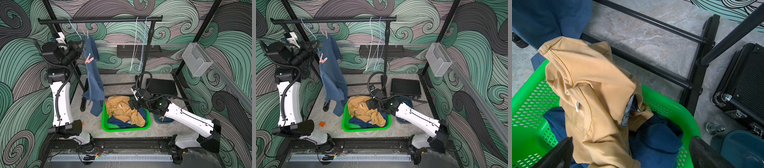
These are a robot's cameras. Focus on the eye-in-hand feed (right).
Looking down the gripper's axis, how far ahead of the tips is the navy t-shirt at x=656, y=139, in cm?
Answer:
I'd say 7.0 cm.
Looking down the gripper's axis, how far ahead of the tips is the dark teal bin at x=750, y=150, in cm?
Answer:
I'd say 12.4 cm.
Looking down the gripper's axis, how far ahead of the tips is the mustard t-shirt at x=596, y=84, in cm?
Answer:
I'd say 10.4 cm.
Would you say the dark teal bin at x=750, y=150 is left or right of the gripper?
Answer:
Right!
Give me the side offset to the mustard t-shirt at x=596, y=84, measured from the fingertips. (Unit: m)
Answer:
About 0.055 m left.
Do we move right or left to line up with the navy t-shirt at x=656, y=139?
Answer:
Right!
